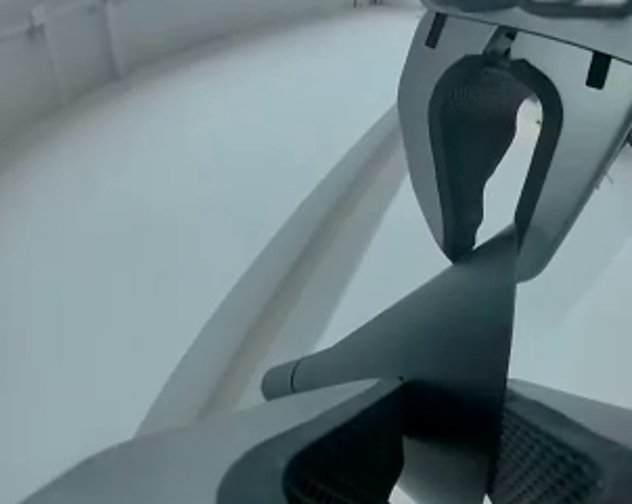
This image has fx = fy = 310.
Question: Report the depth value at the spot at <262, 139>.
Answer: 103.7 cm

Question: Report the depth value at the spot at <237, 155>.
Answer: 98.0 cm

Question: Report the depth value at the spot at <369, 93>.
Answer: 128.5 cm

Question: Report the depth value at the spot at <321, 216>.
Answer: 93.2 cm

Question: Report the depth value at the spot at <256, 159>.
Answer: 95.2 cm

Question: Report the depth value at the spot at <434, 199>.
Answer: 13.1 cm

